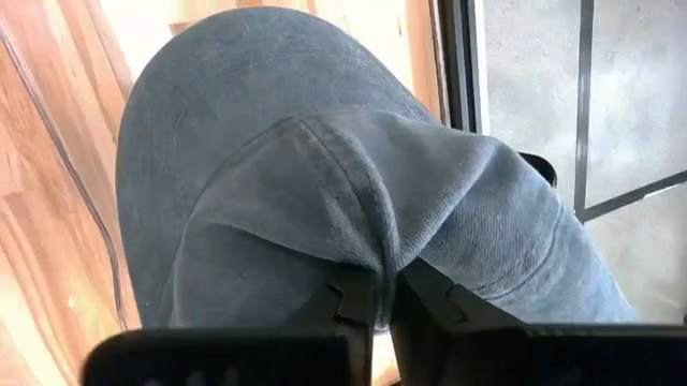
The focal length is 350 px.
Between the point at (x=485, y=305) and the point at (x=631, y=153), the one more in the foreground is the point at (x=485, y=305).
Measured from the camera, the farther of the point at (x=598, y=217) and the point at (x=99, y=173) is the point at (x=598, y=217).
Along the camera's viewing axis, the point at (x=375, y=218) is eighty-nine millimetres out.
